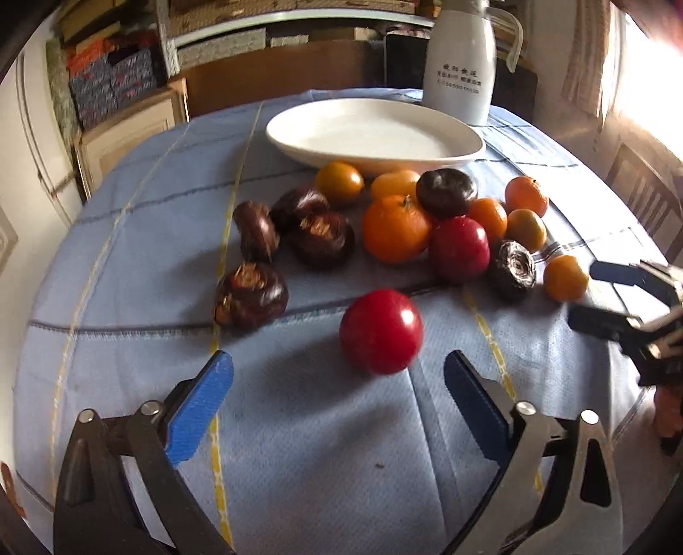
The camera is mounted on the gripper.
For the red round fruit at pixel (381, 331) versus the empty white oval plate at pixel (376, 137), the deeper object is the empty white oval plate.
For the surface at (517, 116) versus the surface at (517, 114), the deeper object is the surface at (517, 114).
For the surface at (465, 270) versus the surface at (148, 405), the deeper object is the surface at (465, 270).
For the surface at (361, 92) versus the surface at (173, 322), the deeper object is the surface at (361, 92).
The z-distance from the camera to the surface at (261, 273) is 5.7in.
